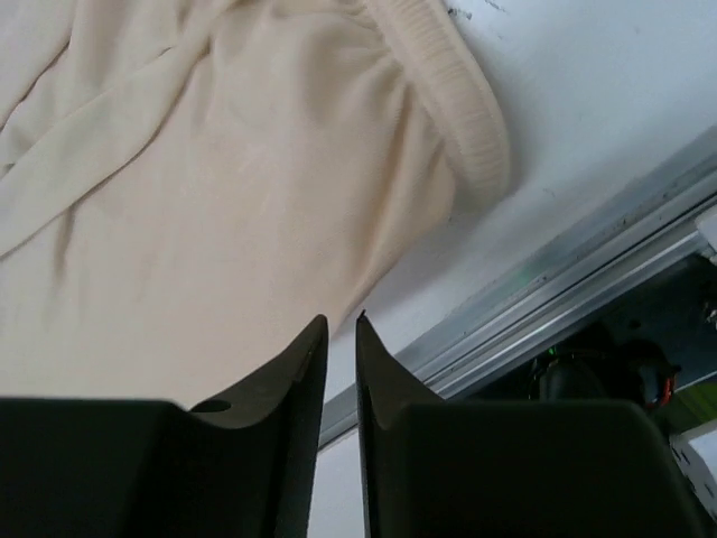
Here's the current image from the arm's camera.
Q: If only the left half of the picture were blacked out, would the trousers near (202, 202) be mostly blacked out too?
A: yes
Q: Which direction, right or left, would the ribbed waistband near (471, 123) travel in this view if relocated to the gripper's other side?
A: left
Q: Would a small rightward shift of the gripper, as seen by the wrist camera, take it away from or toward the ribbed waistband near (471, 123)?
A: toward
